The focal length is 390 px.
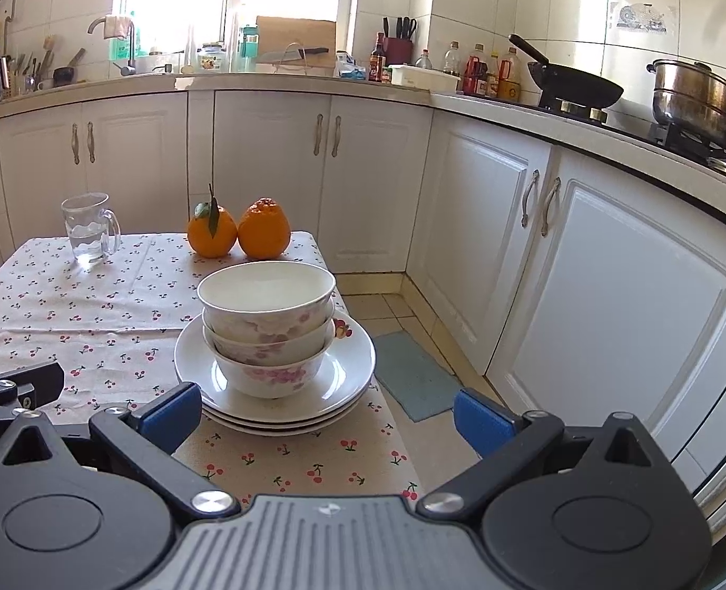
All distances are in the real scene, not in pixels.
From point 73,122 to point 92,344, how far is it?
3.524 feet

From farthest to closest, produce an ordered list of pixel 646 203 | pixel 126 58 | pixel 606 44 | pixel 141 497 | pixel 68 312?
pixel 126 58
pixel 606 44
pixel 646 203
pixel 68 312
pixel 141 497

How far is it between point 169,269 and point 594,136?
0.792 metres

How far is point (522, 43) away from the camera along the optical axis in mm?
785

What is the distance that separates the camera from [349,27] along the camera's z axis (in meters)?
1.514

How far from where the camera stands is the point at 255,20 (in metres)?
1.314

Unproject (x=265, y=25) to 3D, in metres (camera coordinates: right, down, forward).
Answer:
(-0.385, -1.145, 1.334)

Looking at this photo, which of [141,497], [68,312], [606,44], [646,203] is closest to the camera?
[141,497]

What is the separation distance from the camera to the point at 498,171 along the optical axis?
0.996m

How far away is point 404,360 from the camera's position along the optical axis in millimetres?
1305

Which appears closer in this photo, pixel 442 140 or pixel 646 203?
pixel 646 203

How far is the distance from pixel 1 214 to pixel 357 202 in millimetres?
1401

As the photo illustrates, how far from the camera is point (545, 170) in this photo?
81.6cm

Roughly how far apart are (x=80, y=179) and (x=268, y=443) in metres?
1.274

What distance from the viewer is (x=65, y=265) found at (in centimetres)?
49.4

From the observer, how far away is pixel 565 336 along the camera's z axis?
0.812 m

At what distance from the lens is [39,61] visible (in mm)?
1032

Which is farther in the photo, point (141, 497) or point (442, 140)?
point (442, 140)

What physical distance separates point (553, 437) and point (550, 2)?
1.829 m

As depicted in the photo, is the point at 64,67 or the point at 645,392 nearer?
the point at 645,392

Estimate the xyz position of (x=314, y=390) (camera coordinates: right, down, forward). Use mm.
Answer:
(-42, 84, 338)

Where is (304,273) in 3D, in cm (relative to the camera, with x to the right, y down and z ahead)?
(-5.0, -1.9, 33.8)

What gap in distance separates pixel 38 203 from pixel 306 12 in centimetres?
141.3
